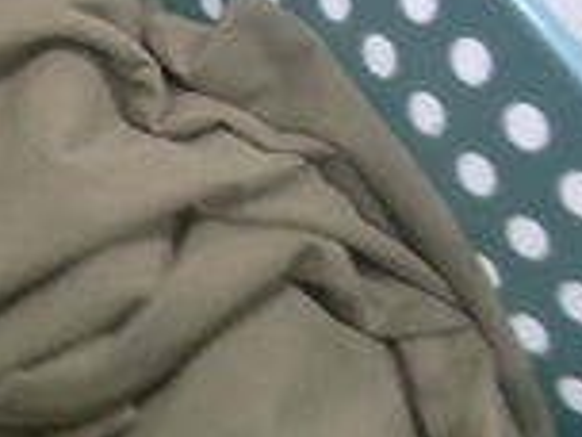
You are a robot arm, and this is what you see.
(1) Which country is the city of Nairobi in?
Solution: Nairobi is in Kenya.
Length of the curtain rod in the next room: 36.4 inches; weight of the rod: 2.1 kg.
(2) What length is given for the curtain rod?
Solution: 36.4 inches
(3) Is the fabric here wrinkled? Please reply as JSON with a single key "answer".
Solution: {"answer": "yes"}
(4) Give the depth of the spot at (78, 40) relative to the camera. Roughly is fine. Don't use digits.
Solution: fifteen centimetres
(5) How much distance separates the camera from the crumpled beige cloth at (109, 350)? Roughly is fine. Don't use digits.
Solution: thirteen centimetres
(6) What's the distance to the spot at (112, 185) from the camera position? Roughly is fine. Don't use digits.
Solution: thirteen centimetres
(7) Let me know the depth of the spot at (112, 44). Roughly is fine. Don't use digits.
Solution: fifteen centimetres
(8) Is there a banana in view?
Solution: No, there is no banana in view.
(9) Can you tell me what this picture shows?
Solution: A crumpled beige cloth lies against a dark teal surface covered in white spots.
